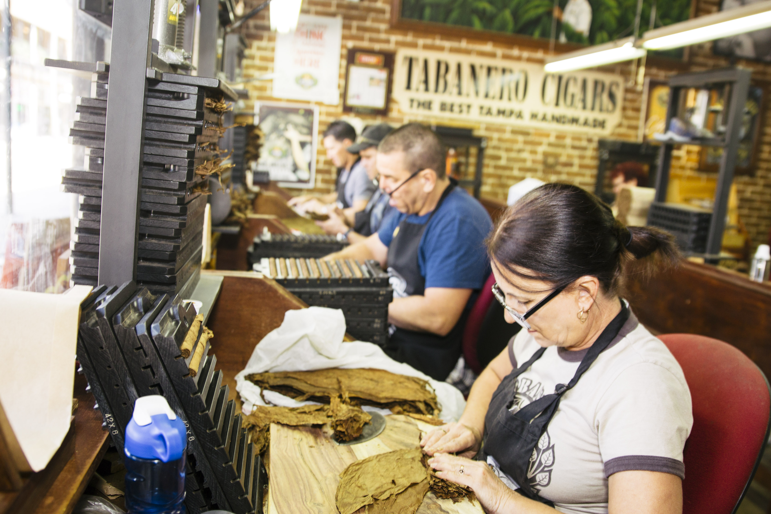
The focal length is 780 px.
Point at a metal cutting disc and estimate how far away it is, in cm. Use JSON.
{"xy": [367, 430], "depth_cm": 139.0}
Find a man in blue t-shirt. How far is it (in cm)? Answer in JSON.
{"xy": [425, 250], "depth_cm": 218.1}
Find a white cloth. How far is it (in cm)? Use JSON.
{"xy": [325, 353], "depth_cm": 163.3}
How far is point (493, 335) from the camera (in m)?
2.095
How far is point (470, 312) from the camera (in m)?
2.145
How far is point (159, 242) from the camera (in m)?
1.342
